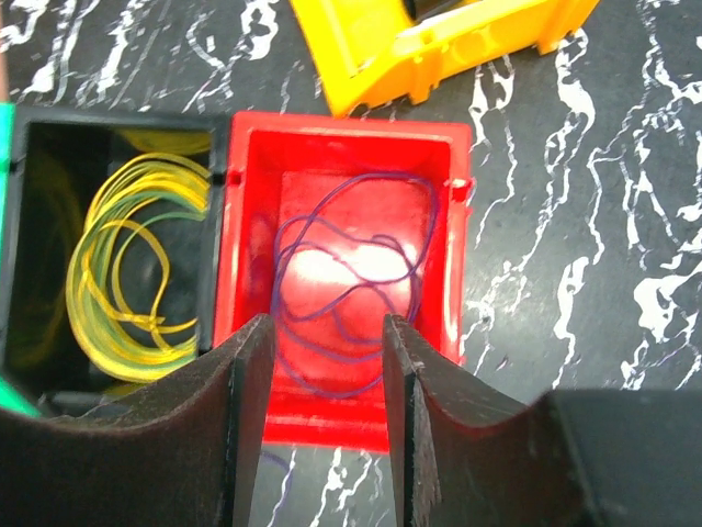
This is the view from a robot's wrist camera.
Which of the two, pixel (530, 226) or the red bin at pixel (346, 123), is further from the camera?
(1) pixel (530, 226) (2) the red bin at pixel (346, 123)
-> (1) pixel (530, 226)
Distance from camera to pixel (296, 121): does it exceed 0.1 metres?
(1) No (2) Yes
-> (2) Yes
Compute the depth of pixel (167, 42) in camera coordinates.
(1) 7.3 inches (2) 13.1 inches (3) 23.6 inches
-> (2) 13.1 inches
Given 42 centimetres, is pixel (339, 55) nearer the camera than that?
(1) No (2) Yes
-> (2) Yes
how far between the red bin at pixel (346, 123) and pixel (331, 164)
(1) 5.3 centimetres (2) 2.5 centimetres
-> (1) 5.3 centimetres
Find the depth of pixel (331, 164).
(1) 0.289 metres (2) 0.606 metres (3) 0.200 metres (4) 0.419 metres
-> (1) 0.289 metres
